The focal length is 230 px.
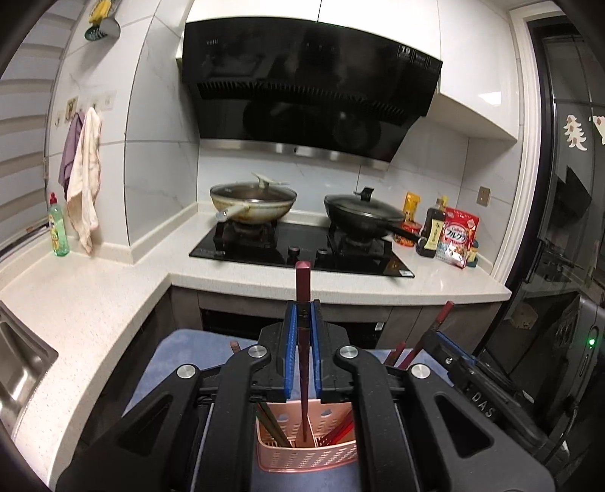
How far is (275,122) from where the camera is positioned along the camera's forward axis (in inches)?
33.57

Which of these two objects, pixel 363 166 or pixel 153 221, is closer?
pixel 153 221

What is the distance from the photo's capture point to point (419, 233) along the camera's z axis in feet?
3.335

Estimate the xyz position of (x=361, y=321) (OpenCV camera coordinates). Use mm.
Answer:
(180, 237, 682)

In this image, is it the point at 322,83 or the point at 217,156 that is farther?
the point at 217,156

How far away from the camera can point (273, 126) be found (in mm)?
867

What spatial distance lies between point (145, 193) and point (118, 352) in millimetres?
486

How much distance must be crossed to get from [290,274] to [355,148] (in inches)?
25.10

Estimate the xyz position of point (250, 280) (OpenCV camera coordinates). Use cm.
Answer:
(-13.9, 9.3, 60.4)

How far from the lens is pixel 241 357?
2.85 inches

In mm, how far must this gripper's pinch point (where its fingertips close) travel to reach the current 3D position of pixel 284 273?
540

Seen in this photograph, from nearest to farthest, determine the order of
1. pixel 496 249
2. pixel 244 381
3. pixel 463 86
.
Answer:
pixel 244 381, pixel 463 86, pixel 496 249

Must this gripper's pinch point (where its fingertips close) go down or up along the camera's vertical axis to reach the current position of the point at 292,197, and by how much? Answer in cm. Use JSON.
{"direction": "up", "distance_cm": 20.7}

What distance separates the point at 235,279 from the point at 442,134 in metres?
1.245

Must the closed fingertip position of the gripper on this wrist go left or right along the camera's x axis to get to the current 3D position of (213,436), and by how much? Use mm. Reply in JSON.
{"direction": "left", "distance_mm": 22}

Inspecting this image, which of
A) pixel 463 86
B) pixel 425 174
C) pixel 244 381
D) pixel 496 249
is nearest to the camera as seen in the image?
pixel 244 381

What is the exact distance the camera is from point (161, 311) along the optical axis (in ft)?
1.752

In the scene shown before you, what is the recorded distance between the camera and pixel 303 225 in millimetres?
1078

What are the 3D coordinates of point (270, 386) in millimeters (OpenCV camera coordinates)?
(-10, 44, 63)

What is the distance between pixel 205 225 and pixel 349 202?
594 millimetres

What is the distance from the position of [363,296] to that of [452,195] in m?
0.969

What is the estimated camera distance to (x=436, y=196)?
3.724ft

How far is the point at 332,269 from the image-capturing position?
0.725 m

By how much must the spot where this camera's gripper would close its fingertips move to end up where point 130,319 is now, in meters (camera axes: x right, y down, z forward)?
(-0.362, 0.121, 0.241)

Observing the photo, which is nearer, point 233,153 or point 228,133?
point 228,133

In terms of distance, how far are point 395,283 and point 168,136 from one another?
0.927m

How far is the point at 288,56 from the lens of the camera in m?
0.553
